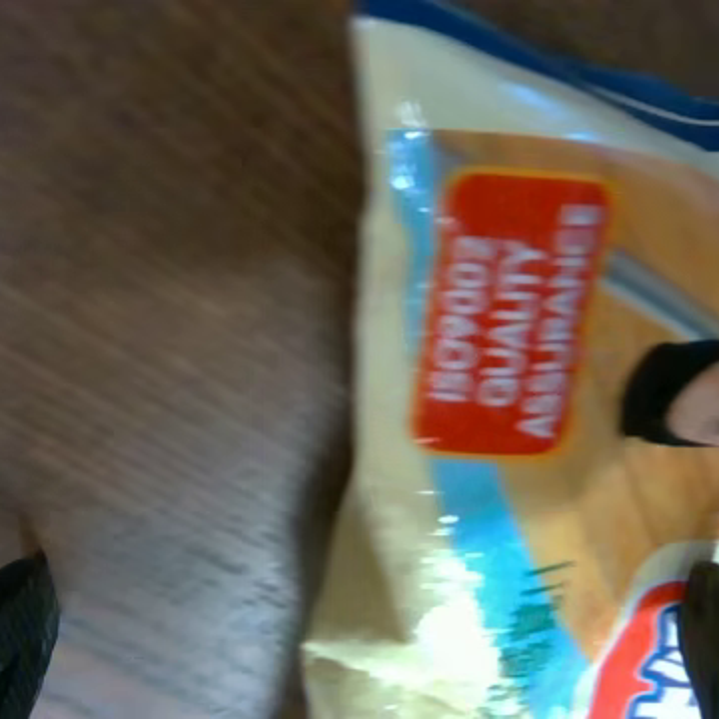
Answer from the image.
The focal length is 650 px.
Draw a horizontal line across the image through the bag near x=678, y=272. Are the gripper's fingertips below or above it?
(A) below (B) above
A
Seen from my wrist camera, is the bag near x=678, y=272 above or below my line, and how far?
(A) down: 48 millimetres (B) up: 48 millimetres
B
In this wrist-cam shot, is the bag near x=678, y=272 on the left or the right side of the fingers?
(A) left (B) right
B
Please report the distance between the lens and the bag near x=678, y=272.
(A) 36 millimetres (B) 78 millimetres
B
